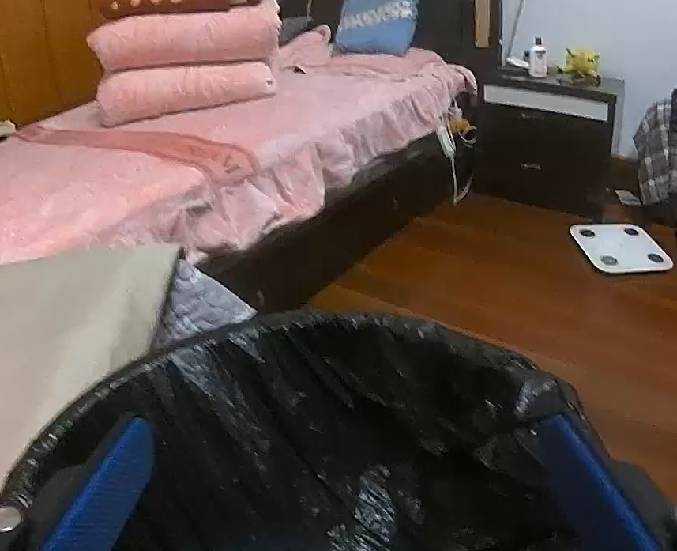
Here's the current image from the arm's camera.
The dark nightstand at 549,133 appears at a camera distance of 1517 mm.
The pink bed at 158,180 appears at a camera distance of 916 mm.
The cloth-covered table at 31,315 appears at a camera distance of 426 mm.
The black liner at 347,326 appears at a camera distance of 343 mm.
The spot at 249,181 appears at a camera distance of 1044 mm.
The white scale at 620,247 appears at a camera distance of 1367 mm.
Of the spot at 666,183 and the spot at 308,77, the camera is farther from the spot at 308,77.
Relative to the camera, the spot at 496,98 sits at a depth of 1589 mm.
